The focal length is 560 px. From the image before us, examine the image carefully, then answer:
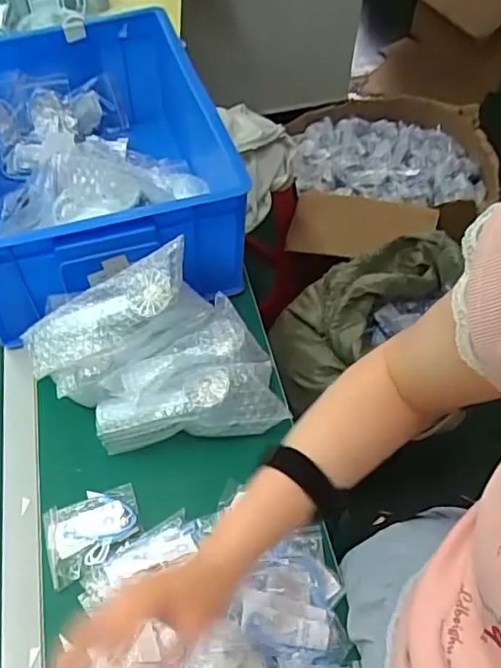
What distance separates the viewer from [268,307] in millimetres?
1653

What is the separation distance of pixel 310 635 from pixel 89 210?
533 mm

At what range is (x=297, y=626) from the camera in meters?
0.466

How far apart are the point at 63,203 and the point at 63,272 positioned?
0.515ft

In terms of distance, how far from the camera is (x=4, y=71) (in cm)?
90.2

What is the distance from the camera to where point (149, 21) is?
0.894m

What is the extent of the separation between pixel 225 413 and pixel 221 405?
0.011 meters

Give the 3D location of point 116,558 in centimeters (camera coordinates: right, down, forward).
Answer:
(-13.5, 22.6, 52.0)

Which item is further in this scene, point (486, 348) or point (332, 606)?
point (332, 606)

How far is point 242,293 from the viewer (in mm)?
773

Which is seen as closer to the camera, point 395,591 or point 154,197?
point 395,591

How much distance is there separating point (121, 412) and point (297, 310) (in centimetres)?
66.9

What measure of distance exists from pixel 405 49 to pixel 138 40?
168.1 cm

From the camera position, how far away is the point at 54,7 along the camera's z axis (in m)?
1.060

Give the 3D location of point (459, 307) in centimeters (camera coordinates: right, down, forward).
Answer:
(10.6, -1.1, 30.8)

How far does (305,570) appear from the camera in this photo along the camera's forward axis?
0.516 meters

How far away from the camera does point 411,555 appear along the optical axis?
16.91 inches

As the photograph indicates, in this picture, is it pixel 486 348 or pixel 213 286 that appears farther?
pixel 213 286

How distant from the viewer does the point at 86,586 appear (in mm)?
505

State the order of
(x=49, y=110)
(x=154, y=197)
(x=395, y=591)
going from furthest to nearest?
(x=49, y=110), (x=154, y=197), (x=395, y=591)

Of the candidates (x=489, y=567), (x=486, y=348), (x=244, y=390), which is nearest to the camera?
(x=489, y=567)

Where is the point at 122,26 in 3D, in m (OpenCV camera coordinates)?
(-0.193, -0.437, 0.898)

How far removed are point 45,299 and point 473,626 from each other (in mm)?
558
